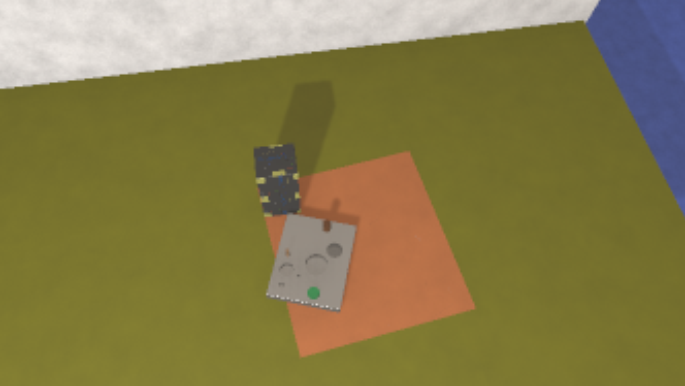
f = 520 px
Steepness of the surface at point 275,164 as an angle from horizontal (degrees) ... 1°
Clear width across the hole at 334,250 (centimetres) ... 3 centimeters
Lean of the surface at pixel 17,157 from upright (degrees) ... 90°
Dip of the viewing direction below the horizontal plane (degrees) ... 62°
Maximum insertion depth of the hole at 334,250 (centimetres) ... 2 centimeters
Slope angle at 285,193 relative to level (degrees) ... 90°
